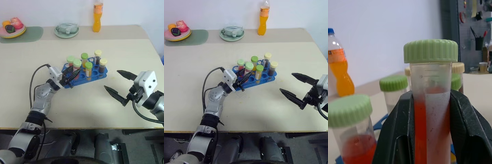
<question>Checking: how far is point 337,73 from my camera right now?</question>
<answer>about 0.496 m</answer>
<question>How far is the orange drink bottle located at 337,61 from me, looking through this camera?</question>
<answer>about 0.484 m</answer>
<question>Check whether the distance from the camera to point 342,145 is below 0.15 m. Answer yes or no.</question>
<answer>yes</answer>
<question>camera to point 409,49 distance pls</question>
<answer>about 0.078 m</answer>
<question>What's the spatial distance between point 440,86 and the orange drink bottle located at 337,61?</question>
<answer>about 0.494 m</answer>
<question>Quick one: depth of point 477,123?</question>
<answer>about 0.059 m</answer>
